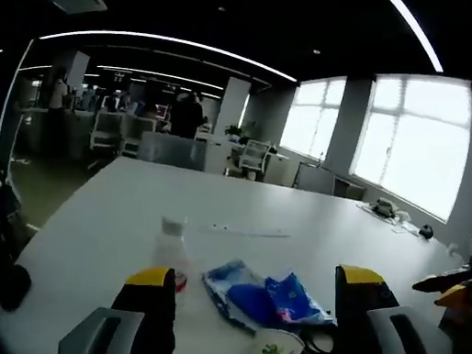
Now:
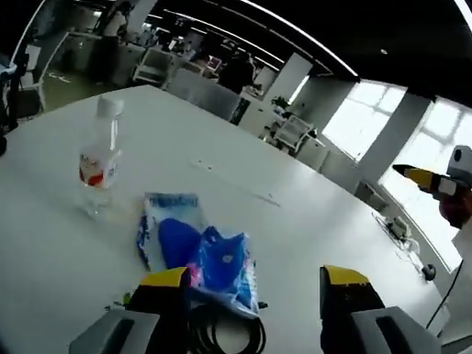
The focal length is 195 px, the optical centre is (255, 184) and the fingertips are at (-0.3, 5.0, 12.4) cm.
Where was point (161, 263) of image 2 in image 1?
[253, 322]
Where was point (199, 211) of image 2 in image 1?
[248, 269]
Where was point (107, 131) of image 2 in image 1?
[180, 244]
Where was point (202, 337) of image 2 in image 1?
[307, 350]
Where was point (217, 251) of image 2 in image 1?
[281, 293]
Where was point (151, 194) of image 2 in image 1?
[207, 273]
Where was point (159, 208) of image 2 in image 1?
[219, 281]
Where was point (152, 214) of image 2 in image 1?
[218, 288]
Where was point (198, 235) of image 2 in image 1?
[263, 288]
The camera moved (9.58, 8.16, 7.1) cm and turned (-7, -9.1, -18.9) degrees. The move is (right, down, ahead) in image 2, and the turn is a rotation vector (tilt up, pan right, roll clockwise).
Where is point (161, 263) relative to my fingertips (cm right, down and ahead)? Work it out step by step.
In image 1: (253, 322)
Lens distortion: large, but it has little effect on this depth
Corrected for the turn = (253, 322) rotated by (7, 9.1, 18.9) degrees = (245, 286)
Shift in x = 245 - 161 = 84 px
Pixels from centre = 245 - 255 = -10 px
Depth = (focal length × move right - pixels from centre × move ahead) / shift = (195 × 9.58 - (-10) × 7.1) / 84 = (1868.1 - (-71)) / 84 = 1939.1 / 84 = 23.1 cm
Right of the camera ≈ -13.1 cm
Down from the camera ≈ 11.1 cm
Offset = (right, down, depth) - fingertips = (-13.1, 11.1, 23.1) - (-0.3, 5.0, 12.4) = (-12.8, 6.1, 10.7) cm
Between the fingers? no
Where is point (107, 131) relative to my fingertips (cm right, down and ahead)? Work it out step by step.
In image 1: (180, 244)
Lens distortion: too large to triangulate
Depth by eye ≈ 16.7 cm
Right of the camera ≈ -16.7 cm
Down from the camera ≈ -5.9 cm
Offset = (right, down, depth) - fingertips = (-16.7, -5.9, 16.7) - (-0.3, 5.0, 12.4) = (-16.4, -10.9, 4.3) cm
Between the fingers? no
